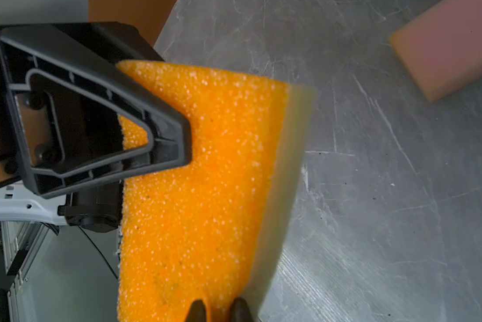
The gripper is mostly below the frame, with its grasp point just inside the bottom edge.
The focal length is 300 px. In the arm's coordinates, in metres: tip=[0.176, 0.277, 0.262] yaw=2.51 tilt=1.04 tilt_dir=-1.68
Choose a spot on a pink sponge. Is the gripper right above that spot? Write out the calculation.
Pink sponge: pixel (480, 31)
Where the gripper would land: (213, 313)
Gap right in the picture ≈ 0.115 m
Gap up in the picture ≈ 0.185 m
Picture right, in the arm's axes = (cos(yaw), sin(yaw)) = (cos(2.51), sin(2.51)) = (-0.807, 0.590)
Picture up, in the arm's axes = (-sin(yaw), cos(yaw)) = (-0.590, -0.807)
Move = gap right · picture right + gap up · picture up = 0.115 · (-0.807, 0.590) + 0.185 · (-0.590, -0.807) = (-0.202, -0.081) m
Goal = tip + move = (0.176, 0.277) + (-0.202, -0.081) = (-0.026, 0.196) m
Distance to move = √((-0.202)² + (-0.081)²) = 0.218 m
Lined up (within 0.02 m)? 0.218 ≥ 0.02, so no
